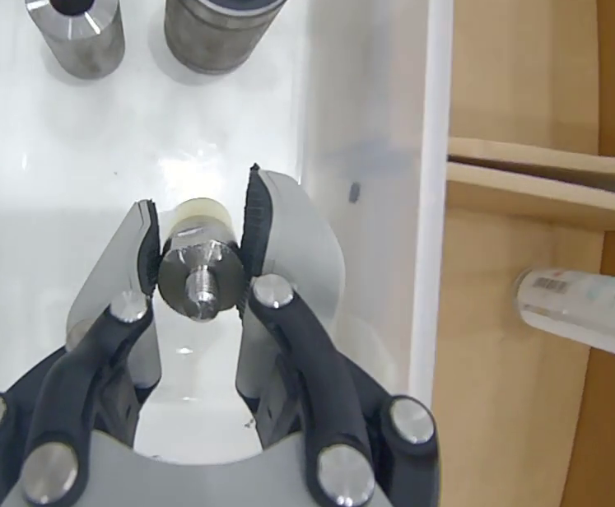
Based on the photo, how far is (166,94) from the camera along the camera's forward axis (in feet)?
0.64

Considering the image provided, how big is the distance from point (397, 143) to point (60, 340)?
19.0 cm

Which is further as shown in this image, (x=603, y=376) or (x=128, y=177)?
(x=603, y=376)

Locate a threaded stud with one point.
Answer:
(200, 276)

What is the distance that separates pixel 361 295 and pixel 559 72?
229mm

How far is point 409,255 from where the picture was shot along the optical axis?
0.15 m

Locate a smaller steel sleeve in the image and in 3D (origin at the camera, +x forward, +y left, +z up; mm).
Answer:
[76,16], at (132, 91, 95)

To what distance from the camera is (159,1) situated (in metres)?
0.19

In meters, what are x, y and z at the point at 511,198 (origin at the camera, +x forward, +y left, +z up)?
(0.212, -0.098, 0.027)

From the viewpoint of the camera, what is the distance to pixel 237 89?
209mm

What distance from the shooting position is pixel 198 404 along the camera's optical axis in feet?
0.73

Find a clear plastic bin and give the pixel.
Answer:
(434, 32)

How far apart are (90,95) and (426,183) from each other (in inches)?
6.59

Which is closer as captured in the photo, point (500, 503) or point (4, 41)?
point (4, 41)

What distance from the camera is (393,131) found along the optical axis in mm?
159

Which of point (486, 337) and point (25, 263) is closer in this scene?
point (25, 263)

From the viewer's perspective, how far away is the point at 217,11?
0.443 feet

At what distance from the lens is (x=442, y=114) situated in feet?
0.47

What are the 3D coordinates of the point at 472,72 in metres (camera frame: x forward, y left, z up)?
(0.260, -0.104, 0.114)

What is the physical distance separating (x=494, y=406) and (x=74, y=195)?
0.29m
